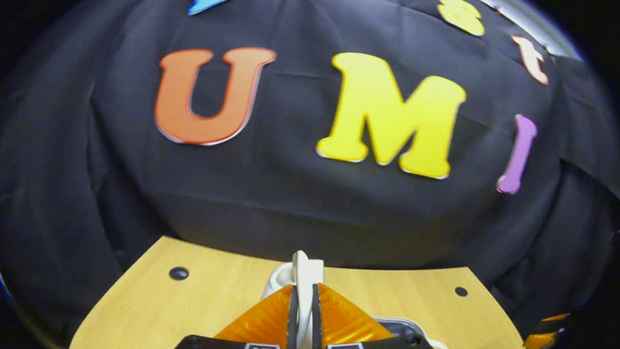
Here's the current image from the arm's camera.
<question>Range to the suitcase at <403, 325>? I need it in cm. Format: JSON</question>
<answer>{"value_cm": 32.5}</answer>
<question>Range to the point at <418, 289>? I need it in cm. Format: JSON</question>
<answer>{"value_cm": 50.7}</answer>
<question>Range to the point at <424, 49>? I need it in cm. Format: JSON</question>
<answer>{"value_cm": 41.1}</answer>
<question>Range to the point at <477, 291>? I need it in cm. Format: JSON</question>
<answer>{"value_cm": 48.2}</answer>
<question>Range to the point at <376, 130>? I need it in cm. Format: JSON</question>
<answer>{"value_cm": 47.5}</answer>
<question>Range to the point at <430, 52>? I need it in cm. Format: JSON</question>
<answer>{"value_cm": 41.2}</answer>
